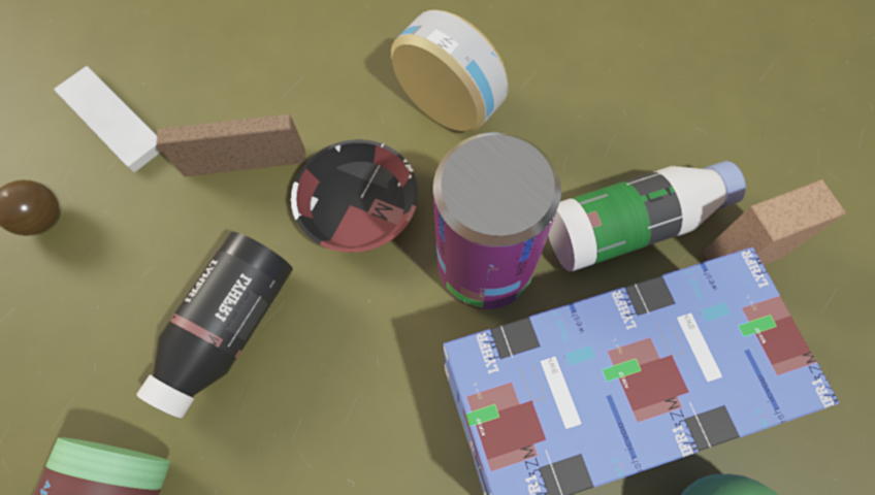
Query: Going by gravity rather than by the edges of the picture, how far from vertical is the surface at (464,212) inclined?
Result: 90°
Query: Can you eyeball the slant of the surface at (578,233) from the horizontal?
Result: 20°
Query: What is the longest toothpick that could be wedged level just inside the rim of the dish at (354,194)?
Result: 0.084 metres
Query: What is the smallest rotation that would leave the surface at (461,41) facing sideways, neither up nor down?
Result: 75°
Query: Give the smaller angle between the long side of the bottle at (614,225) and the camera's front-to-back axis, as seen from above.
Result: 75°
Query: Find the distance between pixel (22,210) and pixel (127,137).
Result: 0.089 metres
